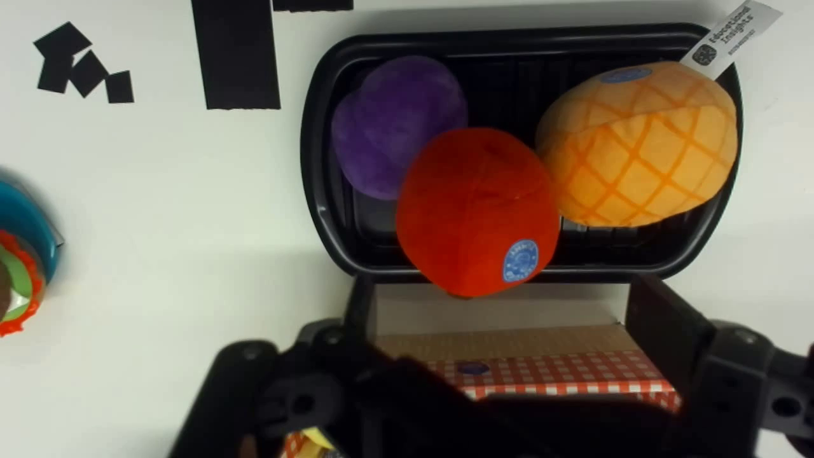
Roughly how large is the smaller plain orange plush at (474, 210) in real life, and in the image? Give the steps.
Physical size: about 7.8 cm
Endpoints: (456, 129), (493, 293)
Size in pixels = sqrt((493 - 456)^2 + (293 - 129)^2) = 168 px
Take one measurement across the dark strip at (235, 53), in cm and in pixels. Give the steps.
Physical size: about 5.0 cm
Endpoints: (200, 57), (274, 50)
Size in pixels = sqrt((274 - 200)^2 + (57 - 50)^2) = 74 px
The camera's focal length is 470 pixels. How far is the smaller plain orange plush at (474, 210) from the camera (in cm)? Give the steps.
Distance from the camera = focal length * physical size / size in pixels = 470 * 7.8 / 168 = 21.8 cm
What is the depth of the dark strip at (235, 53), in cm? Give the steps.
Distance from the camera = focal length * physical size / size in pixels = 470 * 5.0 / 74 = 31.8 cm
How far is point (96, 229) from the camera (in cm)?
34.7
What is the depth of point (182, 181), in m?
0.331
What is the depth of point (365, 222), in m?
0.325
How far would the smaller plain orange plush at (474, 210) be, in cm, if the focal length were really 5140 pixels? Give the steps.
Distance from the camera = focal length * physical size / size in pixels = 5140 * 7.8 / 168 = 238.6 cm
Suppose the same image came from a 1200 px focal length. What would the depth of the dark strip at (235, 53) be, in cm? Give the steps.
Distance from the camera = focal length * physical size / size in pixels = 1200 * 5.0 / 74 = 81.1 cm
